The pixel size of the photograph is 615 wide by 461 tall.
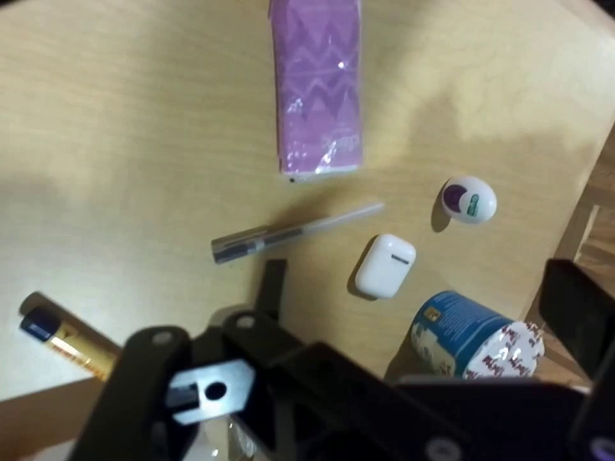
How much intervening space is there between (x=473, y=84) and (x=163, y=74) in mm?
242

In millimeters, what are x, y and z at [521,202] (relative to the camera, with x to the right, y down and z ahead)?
(212, -28, 455)

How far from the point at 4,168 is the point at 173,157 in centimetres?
8.6

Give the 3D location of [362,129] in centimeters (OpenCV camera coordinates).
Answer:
(4.1, -7.4, 34.4)

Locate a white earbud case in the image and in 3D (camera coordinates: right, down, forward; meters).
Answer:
[385,265], at (0.063, 0.028, 0.376)

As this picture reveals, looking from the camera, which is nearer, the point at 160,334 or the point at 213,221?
the point at 160,334

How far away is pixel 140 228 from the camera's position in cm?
29.7

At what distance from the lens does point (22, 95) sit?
24.7cm

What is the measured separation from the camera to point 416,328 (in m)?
0.431

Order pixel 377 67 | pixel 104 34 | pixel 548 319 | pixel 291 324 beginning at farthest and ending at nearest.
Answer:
pixel 291 324 → pixel 377 67 → pixel 104 34 → pixel 548 319

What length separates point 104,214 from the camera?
284 millimetres

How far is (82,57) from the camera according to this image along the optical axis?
25.3 centimetres

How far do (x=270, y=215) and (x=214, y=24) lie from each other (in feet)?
0.414

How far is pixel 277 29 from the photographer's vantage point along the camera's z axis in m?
0.281

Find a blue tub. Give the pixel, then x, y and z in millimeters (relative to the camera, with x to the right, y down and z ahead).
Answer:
(462, 333), at (128, 85, 384)

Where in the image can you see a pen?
(296, 234)

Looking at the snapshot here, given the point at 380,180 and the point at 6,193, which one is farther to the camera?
the point at 380,180

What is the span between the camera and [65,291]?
0.949ft

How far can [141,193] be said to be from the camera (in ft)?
0.949

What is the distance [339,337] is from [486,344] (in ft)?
0.393

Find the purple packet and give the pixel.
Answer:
(319, 90)
